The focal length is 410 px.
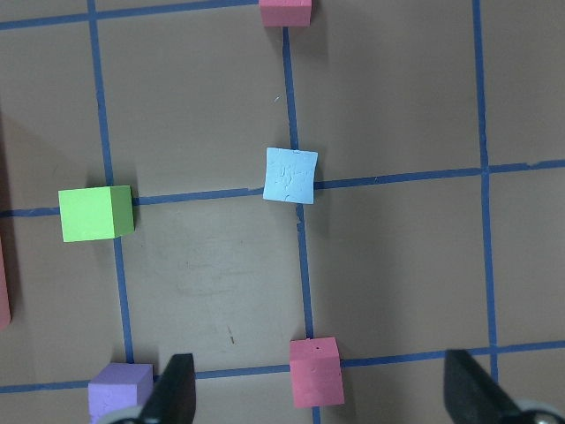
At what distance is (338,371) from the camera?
491 mm

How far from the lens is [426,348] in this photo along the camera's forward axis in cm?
53.7

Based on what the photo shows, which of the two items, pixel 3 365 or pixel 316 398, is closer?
pixel 316 398

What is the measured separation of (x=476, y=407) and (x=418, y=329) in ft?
1.474

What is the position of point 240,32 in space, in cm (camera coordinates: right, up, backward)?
(-5.5, 22.5, -50.7)

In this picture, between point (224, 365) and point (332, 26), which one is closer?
point (332, 26)

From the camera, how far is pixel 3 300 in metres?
0.523

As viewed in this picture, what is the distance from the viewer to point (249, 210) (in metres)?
0.525

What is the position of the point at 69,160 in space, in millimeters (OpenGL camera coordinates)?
(-274, 68, -520)

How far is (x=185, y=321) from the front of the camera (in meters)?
0.536

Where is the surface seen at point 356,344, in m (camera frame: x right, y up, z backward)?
(0.094, -0.172, -0.538)

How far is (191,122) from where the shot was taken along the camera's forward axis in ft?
1.694

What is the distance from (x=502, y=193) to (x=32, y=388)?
668 mm

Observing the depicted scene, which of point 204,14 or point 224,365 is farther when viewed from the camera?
point 224,365

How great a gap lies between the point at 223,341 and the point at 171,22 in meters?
0.410

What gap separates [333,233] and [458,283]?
0.175 meters

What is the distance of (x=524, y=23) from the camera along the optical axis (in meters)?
0.504

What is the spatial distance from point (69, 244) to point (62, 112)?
0.168 metres

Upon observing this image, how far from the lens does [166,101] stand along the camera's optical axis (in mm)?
514

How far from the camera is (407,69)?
509 millimetres

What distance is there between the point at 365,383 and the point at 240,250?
0.242 m
